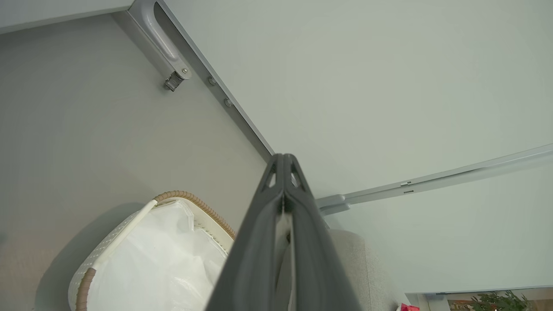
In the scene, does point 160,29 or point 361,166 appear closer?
point 160,29

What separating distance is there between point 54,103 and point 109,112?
0.094 metres

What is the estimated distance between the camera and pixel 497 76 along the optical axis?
1.690 feet

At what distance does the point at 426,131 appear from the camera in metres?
0.652

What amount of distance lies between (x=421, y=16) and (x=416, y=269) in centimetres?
126.1

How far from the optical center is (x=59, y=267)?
0.315 metres

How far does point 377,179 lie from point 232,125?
596 mm

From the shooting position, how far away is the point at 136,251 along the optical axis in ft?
1.191

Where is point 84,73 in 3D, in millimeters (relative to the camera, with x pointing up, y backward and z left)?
(160, -433, 416)

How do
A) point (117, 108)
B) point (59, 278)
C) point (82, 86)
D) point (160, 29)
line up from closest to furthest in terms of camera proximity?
point (59, 278), point (82, 86), point (117, 108), point (160, 29)

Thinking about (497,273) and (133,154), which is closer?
(133,154)

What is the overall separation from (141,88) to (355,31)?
0.567 metres

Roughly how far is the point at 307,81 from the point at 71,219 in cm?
62.6

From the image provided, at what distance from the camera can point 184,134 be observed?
603 millimetres

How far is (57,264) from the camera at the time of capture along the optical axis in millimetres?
315

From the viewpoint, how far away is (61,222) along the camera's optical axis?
0.335 meters

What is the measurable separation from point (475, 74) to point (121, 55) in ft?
2.985

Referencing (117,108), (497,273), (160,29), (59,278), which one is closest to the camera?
(59,278)

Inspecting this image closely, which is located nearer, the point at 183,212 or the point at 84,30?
the point at 183,212

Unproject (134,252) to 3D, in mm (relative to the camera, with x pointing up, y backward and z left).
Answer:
(-184, -360, 251)

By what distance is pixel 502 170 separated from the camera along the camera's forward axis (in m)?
0.680

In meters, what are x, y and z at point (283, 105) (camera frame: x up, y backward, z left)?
(0.142, -0.702, -0.022)

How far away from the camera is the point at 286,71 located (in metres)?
0.631
